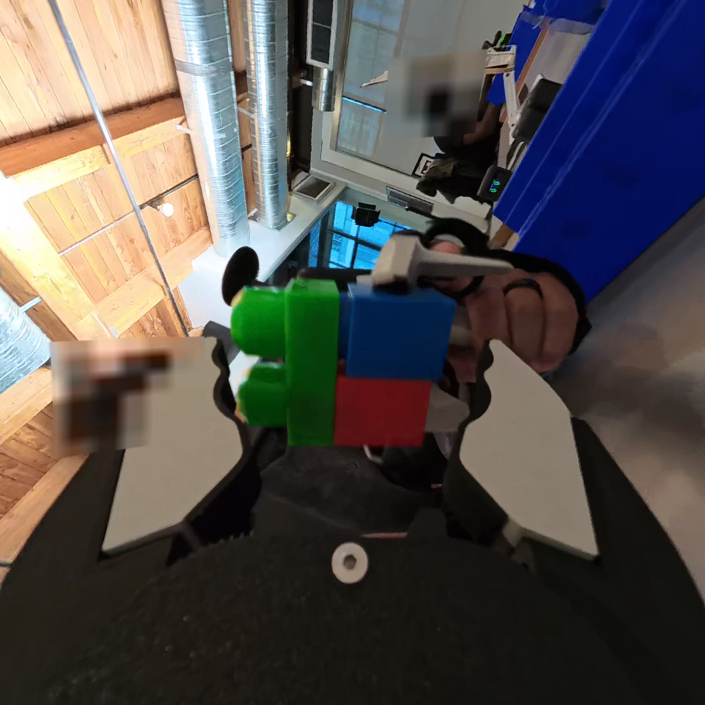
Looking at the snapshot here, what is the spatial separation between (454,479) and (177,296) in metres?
4.28

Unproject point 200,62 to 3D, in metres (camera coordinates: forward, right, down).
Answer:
(2.187, -1.089, -2.087)

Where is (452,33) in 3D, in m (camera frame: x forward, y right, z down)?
(3.562, 1.180, -3.755)

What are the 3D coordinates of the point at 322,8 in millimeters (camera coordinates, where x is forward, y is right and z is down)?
(3254, -320, -3691)

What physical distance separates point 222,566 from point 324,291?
0.265ft

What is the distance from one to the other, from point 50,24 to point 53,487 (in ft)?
12.10

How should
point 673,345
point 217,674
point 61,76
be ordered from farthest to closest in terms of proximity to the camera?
point 61,76, point 673,345, point 217,674

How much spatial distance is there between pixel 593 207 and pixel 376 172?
5.51 metres

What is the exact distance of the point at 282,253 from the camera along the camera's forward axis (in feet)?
12.22

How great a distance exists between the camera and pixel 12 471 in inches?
105.43

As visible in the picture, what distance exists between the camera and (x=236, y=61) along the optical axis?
3.25 meters

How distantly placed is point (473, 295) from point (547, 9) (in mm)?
806

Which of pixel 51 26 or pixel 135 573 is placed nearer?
pixel 135 573

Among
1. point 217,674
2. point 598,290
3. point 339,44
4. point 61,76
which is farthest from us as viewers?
point 339,44

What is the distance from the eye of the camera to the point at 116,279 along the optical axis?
2928 mm

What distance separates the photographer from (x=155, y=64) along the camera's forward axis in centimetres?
249.9

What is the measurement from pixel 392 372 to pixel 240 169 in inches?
140.87

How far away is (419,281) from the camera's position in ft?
0.55

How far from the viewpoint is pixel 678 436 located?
18.2 centimetres

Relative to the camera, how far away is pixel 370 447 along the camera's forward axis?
0.14 meters

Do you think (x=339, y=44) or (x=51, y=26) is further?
(x=339, y=44)

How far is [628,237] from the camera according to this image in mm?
262

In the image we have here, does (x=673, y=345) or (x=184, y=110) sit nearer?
(x=673, y=345)
